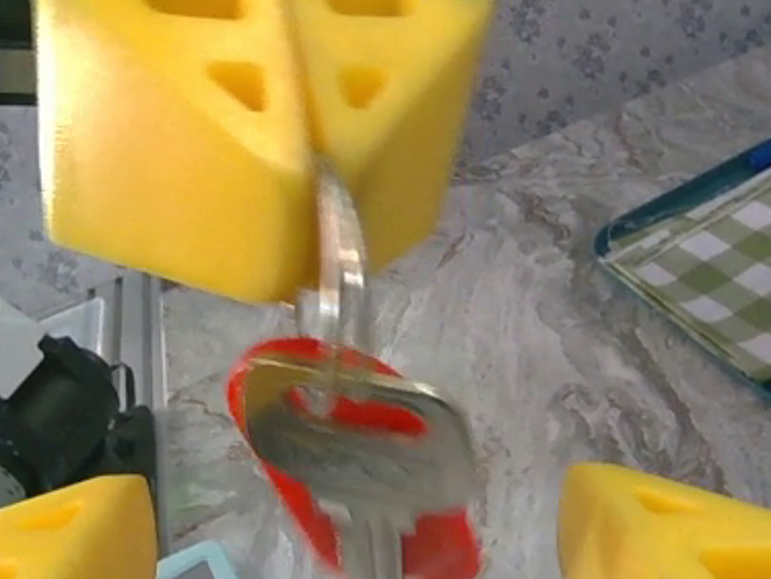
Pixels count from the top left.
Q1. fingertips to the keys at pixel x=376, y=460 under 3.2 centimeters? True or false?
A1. true

